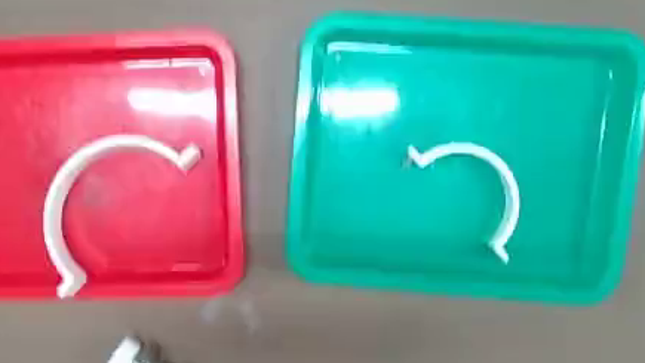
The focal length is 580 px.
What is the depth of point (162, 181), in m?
0.599
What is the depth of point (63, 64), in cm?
58.6
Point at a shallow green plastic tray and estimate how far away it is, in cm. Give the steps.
Pixel: (549, 97)
Endpoints: (294, 144), (637, 170)
Size in the image = √((637 − 294)² + (170 − 144)²) = 344 px
Actual size ≈ 32.9 cm
Depth = focal length × actual size ÷ size in the image = 580 × 32.9 ÷ 344 = 55.5 cm
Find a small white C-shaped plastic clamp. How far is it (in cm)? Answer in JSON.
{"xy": [184, 159], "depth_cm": 58.5}
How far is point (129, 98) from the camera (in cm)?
58.8
